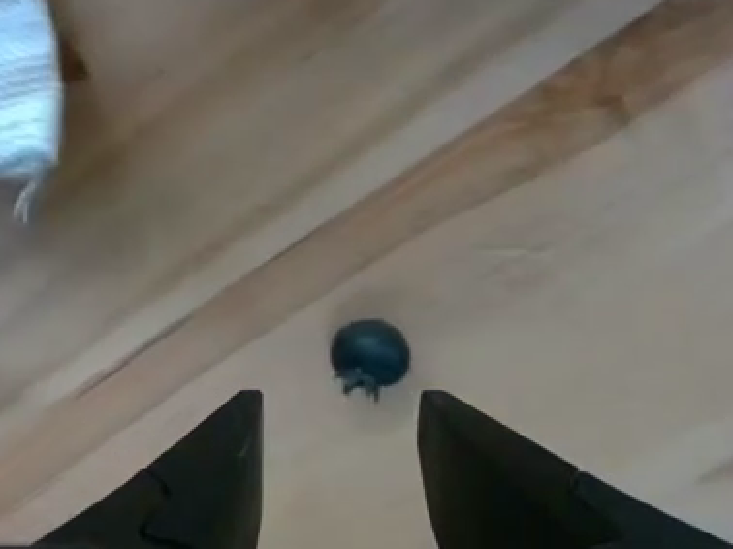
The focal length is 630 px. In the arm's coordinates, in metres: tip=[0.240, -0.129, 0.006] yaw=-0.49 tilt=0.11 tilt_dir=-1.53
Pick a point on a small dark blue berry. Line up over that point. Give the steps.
Small dark blue berry: at (371, 354)
Going straight down, the gripper lands at: (342, 379)
Gap right in the picture ≈ 0.005 m
Gap up in the picture ≈ 0.006 m
Picture right, in the arm's axes = (cos(yaw), sin(yaw)) = (cos(-0.49), sin(-0.49)) = (0.882, -0.471)
Picture up, in the arm's axes = (-sin(yaw), cos(yaw)) = (0.471, 0.882)
Move = gap right × picture right + gap up × picture up = 0.005 × (0.882, -0.471) + 0.006 × (0.471, 0.882) = (0.007, 0.003) m
New position = tip + move = (0.240, -0.129) + (0.007, 0.003) = (0.247, -0.126) m
Distance to move = √(0.007² + 0.003²) = 0.008 m
Lined up to begin with (within 0.02 m)? 0.008 < 0.02, so yes
